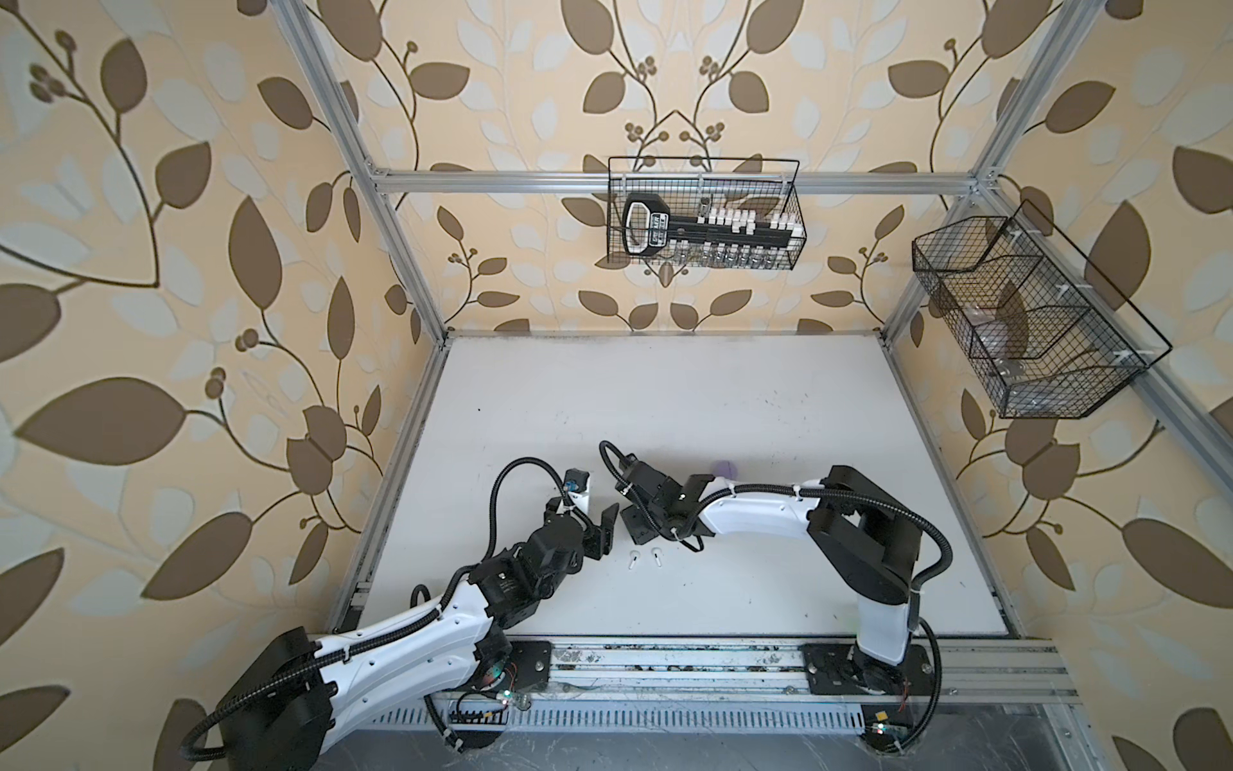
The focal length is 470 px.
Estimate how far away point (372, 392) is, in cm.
98.2
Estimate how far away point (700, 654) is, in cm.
76.8
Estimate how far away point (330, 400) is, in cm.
84.9
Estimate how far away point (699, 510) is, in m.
0.621
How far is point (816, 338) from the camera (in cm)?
122.7
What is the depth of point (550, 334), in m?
1.236
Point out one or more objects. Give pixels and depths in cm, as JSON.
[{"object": "black tool rack with handle", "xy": [648, 226], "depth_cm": 84.7}, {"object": "aluminium base rail", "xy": [582, 672], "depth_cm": 76.3}]
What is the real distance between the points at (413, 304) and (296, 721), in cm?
92.6
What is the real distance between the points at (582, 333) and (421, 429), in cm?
45.0
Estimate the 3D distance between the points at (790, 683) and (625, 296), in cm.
85.2
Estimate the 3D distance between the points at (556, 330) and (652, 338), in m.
0.258
